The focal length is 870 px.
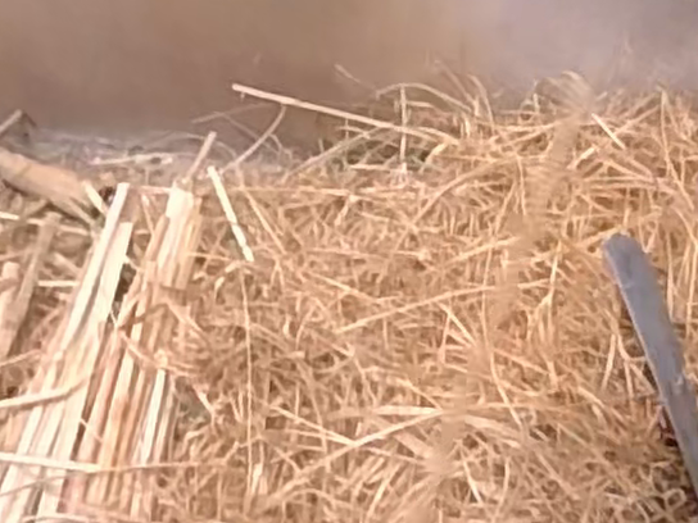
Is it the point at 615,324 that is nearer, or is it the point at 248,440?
the point at 615,324

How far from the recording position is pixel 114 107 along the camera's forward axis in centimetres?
117.8

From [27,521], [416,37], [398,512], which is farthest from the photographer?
[416,37]

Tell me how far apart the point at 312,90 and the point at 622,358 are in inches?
19.41

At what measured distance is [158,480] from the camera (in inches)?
35.29

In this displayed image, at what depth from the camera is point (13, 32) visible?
1103 millimetres

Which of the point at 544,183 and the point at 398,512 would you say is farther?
the point at 544,183

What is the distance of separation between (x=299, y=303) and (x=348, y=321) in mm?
56

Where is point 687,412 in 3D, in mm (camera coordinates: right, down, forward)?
(307, 137, 780)

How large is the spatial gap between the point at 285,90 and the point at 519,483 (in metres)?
0.565

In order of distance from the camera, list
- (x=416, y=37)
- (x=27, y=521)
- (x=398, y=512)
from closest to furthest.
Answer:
(x=398, y=512) → (x=27, y=521) → (x=416, y=37)

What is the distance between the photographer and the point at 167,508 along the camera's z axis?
882 millimetres

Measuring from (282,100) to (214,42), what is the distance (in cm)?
11.7

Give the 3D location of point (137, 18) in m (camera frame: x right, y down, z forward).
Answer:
(-0.253, -0.292, 1.050)

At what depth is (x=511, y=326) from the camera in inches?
32.93

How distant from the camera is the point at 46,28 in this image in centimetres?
109.4

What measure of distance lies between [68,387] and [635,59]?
0.713m

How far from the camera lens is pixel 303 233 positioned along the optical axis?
39.81 inches

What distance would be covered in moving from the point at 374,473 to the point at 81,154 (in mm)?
688

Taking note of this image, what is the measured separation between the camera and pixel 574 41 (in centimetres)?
93.9

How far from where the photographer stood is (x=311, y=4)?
3.191 ft

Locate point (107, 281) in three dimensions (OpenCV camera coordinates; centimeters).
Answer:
(-27.6, 2.3, 100.5)
